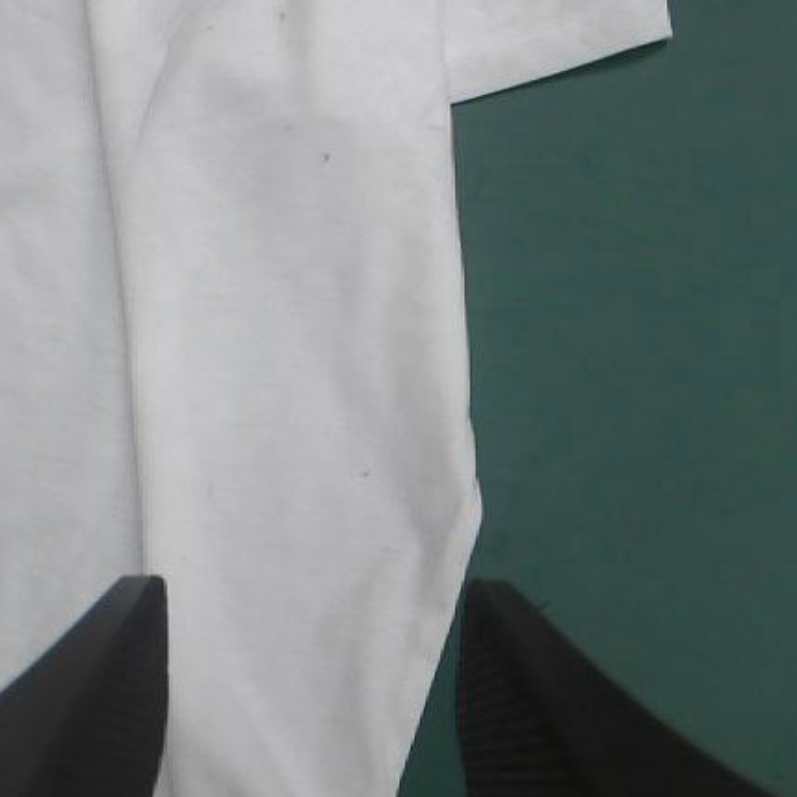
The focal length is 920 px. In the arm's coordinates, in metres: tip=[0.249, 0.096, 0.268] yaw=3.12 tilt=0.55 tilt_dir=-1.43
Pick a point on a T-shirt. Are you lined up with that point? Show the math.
T-shirt: pixel (88, 279)
Where the gripper would land: (355, 599)
Gap right in the picture ≈ -0.095 m
Gap up in the picture ≈ 0.110 m
Picture right, in the arm's axes = (cos(yaw), sin(yaw)) = (cos(3.12), sin(3.12)) = (-1.000, 0.022)
Picture up, in the arm's axes = (-sin(yaw), cos(yaw)) = (-0.022, -1.000)
Move = gap right · picture right + gap up · picture up = -0.095 · (-1.000, 0.022) + 0.110 · (-0.022, -1.000) = (0.093, -0.112) m
New position = tip + move = (0.249, 0.096) + (0.093, -0.112) = (0.342, -0.016) m
Length of the move = √(0.093² + (-0.112)²) = 0.146 m
Lined up (within 0.02 m)? 0.146 ≥ 0.02, so no
